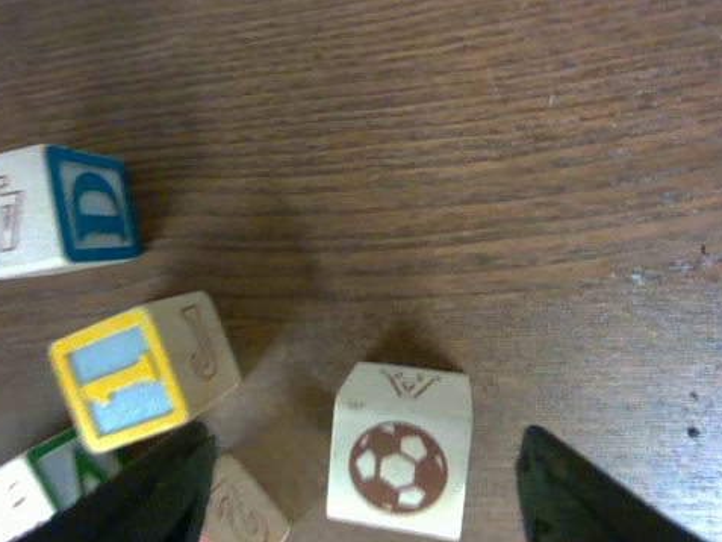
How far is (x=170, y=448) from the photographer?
80 millimetres

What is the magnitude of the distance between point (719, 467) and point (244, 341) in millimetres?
133

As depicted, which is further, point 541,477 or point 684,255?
point 684,255

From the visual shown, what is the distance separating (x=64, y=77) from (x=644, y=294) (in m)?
0.183

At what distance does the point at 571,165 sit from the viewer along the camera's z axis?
0.420ft

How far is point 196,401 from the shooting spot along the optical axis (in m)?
0.122

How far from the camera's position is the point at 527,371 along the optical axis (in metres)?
0.133

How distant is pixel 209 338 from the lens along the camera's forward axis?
0.138 meters

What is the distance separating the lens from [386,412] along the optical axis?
111 millimetres

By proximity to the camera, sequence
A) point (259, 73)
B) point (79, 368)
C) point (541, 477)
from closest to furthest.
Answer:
1. point (541, 477)
2. point (79, 368)
3. point (259, 73)

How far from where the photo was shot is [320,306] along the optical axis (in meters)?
0.143

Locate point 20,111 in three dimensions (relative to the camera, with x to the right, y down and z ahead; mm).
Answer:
(-111, -52, 158)

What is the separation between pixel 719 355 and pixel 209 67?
0.528 feet

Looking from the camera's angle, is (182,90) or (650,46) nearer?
(650,46)

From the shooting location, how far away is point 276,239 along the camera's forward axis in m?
0.144

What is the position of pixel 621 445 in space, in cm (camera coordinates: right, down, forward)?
(6.9, 4.6, 13.0)

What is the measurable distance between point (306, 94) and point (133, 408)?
9.5 centimetres

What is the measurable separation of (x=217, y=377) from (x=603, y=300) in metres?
0.105

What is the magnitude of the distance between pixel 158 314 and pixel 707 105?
146 millimetres

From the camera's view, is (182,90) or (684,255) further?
(182,90)

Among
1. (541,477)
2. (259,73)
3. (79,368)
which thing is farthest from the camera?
(259,73)

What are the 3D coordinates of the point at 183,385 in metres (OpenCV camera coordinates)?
(-0.043, 0.028, 0.119)

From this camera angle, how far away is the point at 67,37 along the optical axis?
0.154 meters
